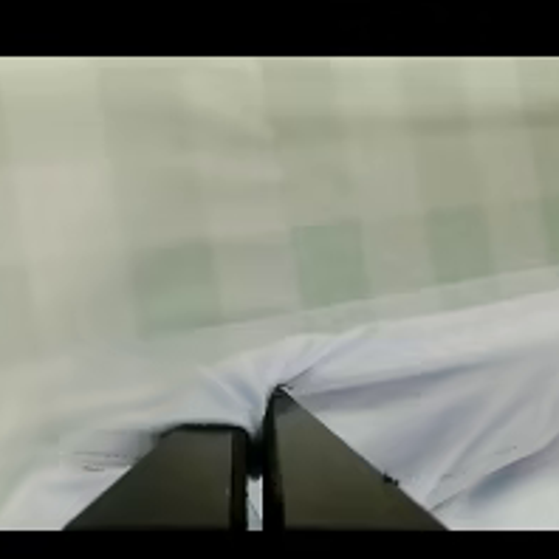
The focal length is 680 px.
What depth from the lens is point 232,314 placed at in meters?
0.303

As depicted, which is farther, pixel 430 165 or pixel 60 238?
pixel 430 165

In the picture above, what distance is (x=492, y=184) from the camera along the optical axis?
36.9 centimetres

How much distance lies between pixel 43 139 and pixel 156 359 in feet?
0.335

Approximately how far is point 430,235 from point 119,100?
16.6cm

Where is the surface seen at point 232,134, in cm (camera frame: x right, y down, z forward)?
(-2.1, -6.6, 31.1)

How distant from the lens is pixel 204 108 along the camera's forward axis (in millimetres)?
306

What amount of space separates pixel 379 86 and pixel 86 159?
0.151 metres

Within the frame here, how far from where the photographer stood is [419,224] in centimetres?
34.7

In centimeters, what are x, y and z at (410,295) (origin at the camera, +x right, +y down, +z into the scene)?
(6.6, 0.8, 34.1)

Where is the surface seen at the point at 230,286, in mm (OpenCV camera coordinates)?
(-22, 3, 304)

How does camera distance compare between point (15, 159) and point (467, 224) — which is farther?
point (467, 224)

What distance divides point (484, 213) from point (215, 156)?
0.150m

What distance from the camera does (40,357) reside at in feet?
0.880

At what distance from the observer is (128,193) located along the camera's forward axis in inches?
11.42

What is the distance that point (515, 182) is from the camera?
1.232 ft

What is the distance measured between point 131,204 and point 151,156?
0.023 meters

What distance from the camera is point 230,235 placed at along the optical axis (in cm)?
30.6

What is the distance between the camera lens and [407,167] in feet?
1.143

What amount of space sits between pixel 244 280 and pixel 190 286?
25 mm
